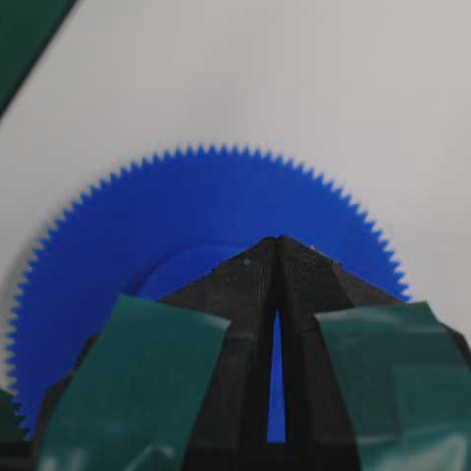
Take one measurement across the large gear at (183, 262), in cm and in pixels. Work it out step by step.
True size ≈ 13.7 cm
Edge pixels: (13, 325), (350, 201)
Apparent size = √((350 − 13)² + (325 − 201)²) = 359 px
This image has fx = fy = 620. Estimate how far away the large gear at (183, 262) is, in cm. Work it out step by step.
Distance from the camera = focal length × true size ÷ apparent size = 620 × 13.7 ÷ 359 = 23.7 cm
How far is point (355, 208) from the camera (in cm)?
24.9
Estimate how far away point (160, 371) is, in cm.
7.3
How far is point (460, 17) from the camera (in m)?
0.288
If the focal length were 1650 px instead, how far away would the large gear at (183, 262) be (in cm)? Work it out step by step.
Distance from the camera = focal length × true size ÷ apparent size = 1650 × 13.7 ÷ 359 = 63.0 cm
